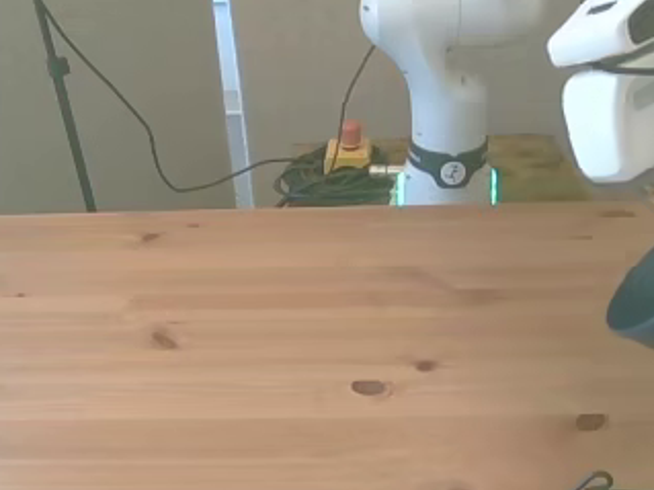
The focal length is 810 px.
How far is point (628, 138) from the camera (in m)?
0.520
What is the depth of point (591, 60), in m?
0.515
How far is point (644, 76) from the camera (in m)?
0.526
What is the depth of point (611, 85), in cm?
50.4
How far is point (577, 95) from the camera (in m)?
0.528
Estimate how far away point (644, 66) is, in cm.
51.5
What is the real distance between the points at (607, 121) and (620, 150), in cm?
2.0
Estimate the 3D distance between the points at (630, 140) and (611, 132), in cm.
1.8
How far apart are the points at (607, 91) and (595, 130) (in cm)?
2.7
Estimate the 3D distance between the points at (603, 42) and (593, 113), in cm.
4.5
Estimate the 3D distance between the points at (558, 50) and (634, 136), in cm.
7.5
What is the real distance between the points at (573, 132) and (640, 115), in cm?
4.3
